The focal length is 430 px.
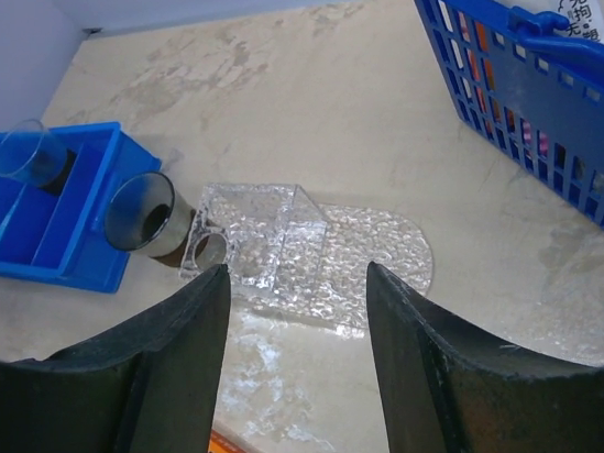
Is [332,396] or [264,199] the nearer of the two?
[332,396]

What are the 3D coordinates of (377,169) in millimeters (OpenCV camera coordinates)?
(79, -59, 451)

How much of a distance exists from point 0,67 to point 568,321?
0.898m

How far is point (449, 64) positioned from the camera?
349 millimetres

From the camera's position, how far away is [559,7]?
211 millimetres

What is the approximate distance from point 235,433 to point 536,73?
0.377 metres

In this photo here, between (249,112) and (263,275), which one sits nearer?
(263,275)

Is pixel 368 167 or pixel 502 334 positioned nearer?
pixel 502 334

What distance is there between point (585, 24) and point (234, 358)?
1.252 feet

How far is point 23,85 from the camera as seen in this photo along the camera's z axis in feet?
2.517

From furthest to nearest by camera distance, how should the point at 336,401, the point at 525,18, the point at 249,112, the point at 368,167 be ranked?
the point at 249,112 > the point at 368,167 > the point at 336,401 > the point at 525,18

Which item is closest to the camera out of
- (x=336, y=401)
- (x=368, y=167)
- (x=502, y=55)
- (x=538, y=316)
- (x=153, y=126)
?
(x=502, y=55)

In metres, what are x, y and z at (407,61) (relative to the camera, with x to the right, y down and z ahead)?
(0.121, -0.190, 0.491)

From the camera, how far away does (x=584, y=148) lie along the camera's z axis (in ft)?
0.891

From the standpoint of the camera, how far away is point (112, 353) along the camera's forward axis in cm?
7.2

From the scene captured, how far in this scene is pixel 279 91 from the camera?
552 mm

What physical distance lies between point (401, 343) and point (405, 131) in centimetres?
39.2

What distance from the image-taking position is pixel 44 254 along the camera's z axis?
0.527m

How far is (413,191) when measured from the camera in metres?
0.426

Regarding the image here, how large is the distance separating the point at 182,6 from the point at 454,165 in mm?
549

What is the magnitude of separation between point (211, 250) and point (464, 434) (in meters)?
0.417

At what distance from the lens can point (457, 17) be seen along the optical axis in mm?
281

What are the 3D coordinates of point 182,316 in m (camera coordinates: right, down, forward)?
(-0.027, 0.020, 0.096)
